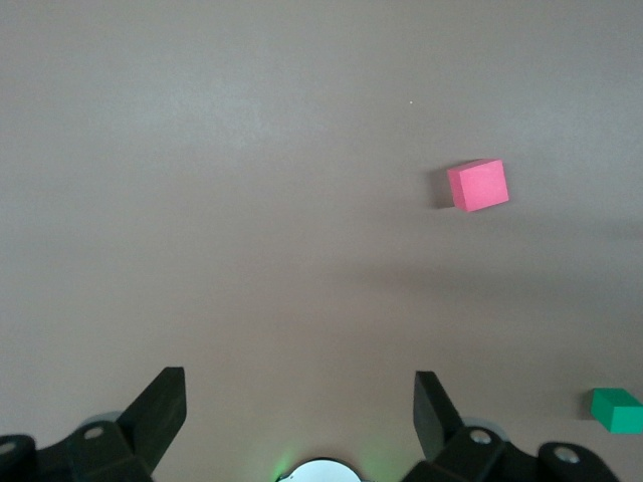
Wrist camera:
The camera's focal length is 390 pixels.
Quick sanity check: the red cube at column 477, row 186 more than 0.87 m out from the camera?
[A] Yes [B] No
B
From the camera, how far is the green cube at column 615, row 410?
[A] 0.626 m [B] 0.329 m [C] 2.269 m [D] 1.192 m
A
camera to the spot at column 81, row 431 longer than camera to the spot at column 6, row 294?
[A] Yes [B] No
B
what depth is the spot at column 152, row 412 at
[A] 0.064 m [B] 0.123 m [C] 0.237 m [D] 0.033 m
B
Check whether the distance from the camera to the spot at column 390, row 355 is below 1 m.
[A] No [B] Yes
B
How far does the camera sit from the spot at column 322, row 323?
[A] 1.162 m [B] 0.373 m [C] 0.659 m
C
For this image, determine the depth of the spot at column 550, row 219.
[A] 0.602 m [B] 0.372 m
A
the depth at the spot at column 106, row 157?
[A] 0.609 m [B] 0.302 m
A
